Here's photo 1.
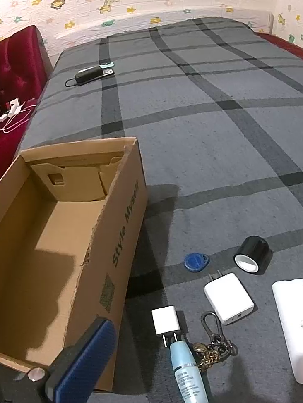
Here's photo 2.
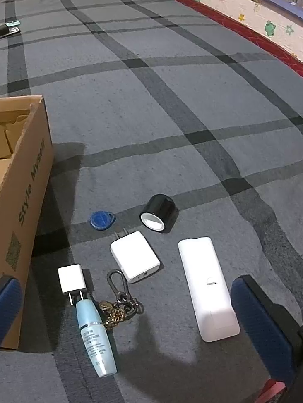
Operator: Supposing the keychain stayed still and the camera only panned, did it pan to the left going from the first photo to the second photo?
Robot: no
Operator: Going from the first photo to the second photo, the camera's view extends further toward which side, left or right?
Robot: right
